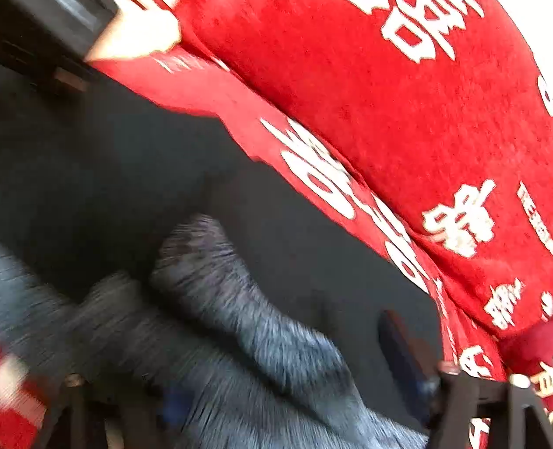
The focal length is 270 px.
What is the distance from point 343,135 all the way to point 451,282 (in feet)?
1.390

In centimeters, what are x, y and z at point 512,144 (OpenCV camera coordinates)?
(48.2, -18.2, 37.4)

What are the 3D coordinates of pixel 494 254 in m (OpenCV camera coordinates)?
(0.521, 0.061, 0.480)

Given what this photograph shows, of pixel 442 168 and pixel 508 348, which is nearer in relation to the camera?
pixel 442 168

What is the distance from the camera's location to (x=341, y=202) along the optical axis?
0.362m

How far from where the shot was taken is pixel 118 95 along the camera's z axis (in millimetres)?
179

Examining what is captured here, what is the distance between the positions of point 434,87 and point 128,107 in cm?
44.9

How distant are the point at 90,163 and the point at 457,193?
1.826 ft

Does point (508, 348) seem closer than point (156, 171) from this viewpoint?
No

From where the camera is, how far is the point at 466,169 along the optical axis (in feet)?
1.347

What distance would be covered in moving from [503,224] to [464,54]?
1.252ft

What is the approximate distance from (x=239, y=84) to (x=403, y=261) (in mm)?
405

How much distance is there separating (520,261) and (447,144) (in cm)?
40.7

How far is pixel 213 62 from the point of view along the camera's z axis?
0.403m

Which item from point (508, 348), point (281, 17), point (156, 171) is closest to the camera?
point (156, 171)

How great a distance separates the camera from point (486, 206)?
437 mm

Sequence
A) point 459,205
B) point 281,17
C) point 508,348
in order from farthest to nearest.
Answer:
point 508,348, point 459,205, point 281,17

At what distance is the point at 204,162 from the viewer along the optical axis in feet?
0.626

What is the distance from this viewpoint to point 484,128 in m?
0.372

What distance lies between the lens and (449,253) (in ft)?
1.634

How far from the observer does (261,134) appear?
1.106 ft

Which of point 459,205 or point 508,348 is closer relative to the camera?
point 459,205

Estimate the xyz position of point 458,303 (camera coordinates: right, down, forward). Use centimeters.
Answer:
(44.6, 18.9, 52.7)
